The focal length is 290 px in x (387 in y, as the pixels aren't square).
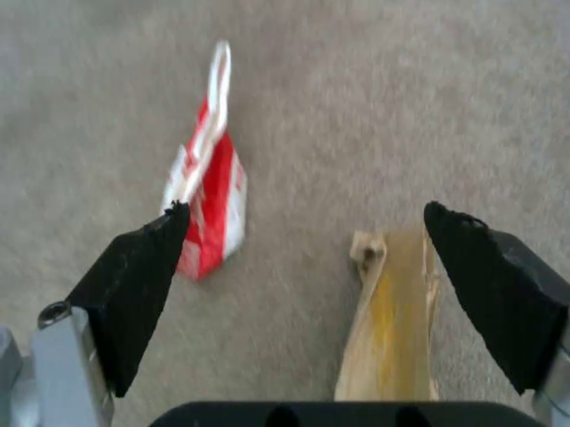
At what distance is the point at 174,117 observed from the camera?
0.331 meters

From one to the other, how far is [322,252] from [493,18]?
38.9 cm

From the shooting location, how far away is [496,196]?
0.300 meters

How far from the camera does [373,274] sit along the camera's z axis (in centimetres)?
23.2

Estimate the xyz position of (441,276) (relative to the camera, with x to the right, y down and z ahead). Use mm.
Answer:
(142, 43, 263)

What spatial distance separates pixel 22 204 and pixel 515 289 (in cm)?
37.1

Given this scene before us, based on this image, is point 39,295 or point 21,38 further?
point 21,38

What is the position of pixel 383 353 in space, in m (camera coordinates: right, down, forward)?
(0.070, 0.075, 0.206)

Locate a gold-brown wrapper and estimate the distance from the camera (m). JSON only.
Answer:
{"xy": [389, 321], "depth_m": 0.215}

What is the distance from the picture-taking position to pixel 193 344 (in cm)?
23.5

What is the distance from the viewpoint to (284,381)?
22.7cm

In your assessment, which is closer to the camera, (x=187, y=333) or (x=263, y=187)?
(x=187, y=333)

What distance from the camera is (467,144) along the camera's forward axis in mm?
326

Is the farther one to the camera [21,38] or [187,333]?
[21,38]

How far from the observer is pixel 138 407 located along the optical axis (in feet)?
0.714

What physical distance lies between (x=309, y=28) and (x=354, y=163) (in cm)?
17.8

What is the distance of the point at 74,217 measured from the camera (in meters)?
0.273

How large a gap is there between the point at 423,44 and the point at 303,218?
0.868ft
